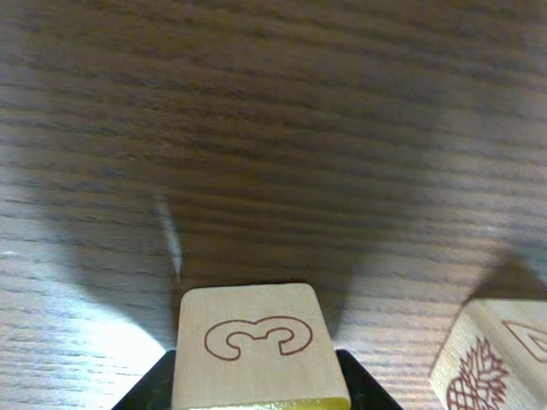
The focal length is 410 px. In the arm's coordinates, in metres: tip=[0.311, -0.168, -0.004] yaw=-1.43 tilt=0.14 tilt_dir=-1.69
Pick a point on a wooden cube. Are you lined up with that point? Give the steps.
Wooden cube: pixel (262, 399)
Spot straight below the gripper: (244, 352)
Error right in the picture ≈ 0.000 m
Error up in the picture ≈ 0.019 m, after correcting for the viewing angle (in raw pixels, the point is below the landing spot)
Picture right, in the arm's axes = (cos(yaw), sin(yaw)) = (cos(-1.43), sin(-1.43)) = (0.140, -0.990)
Picture up, in the arm's axes = (-sin(yaw), cos(yaw)) = (0.990, 0.140)
Move = error right × picture right + error up × picture up = 0.000 × (0.140, -0.990) + 0.019 × (0.990, 0.140) = (0.019, 0.003) m
Goal = tip + move = (0.311, -0.168) + (0.019, 0.003) = (0.330, -0.165) m
Length of the move = √(0.019² + 0.003²) = 0.019 m
Lined up (within 0.02 m)? 0.019 < 0.02, so yes
